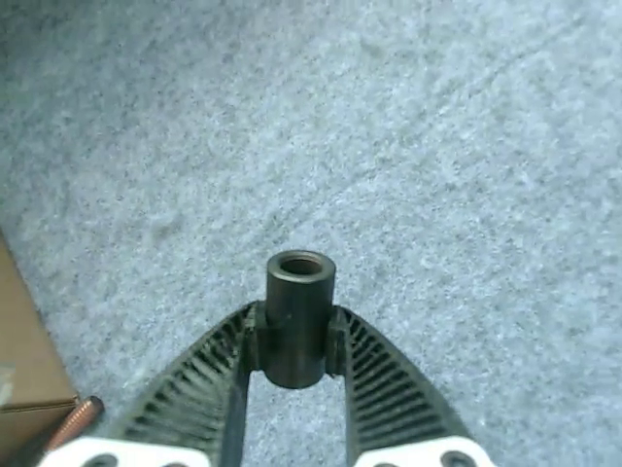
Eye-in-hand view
Whats the length of the dark sleeve located at column 299, row 293
Answer in a sentence.
Answer: The real-world length of the dark sleeve located at column 299, row 293 comes to approximately 3.8 cm.
Could you tell me the width of the dark sleeve located at column 299, row 293? Answer in a sentence.
Answer: Measured across, the dark sleeve located at column 299, row 293 comes to 1.6 cm.
Give me the depth of the dark sleeve located at column 299, row 293. Answer in a sentence.
Answer: From where the picture was taken, the dark sleeve located at column 299, row 293 is about 11.0 cm away.
